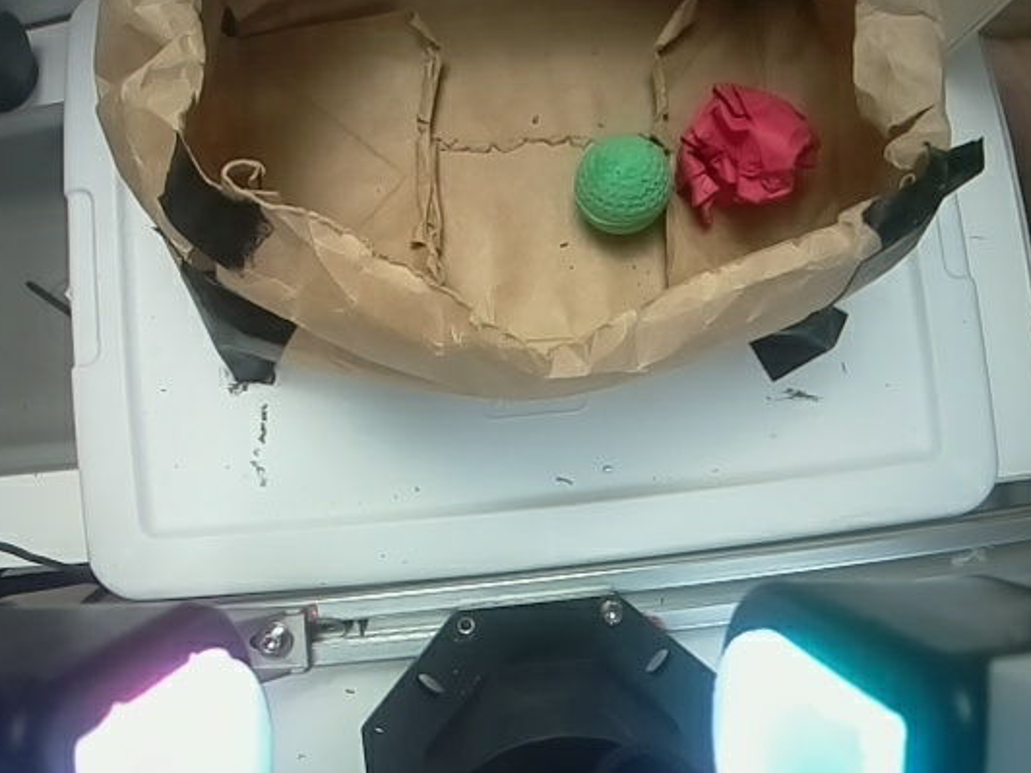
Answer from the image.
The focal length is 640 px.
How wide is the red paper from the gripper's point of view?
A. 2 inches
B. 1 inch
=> A. 2 inches
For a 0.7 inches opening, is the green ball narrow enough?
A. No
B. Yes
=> A. No
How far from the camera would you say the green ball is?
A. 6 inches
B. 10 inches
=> B. 10 inches
